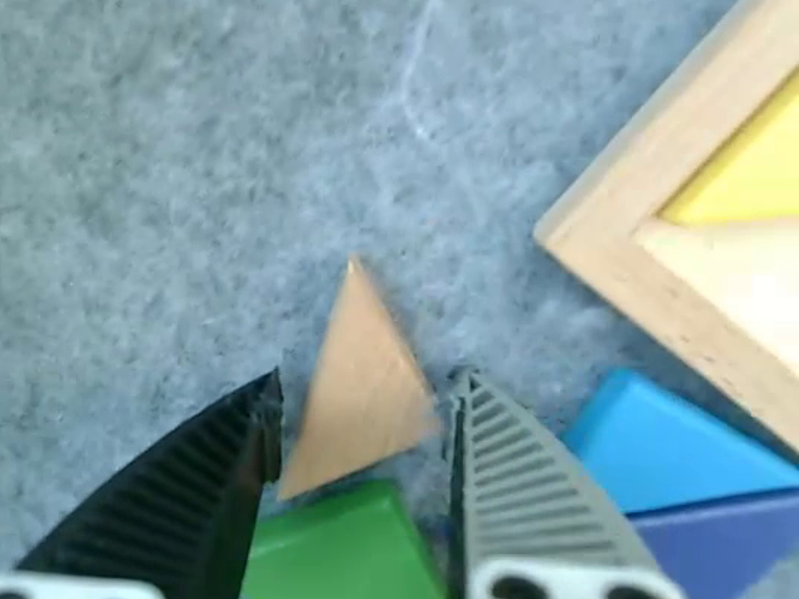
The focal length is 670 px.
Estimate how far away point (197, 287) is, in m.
0.117
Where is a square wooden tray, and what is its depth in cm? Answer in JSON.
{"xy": [620, 200], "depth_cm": 9.7}
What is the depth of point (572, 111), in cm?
10.2
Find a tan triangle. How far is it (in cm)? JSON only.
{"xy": [359, 348], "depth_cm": 11.3}
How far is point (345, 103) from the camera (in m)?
0.104
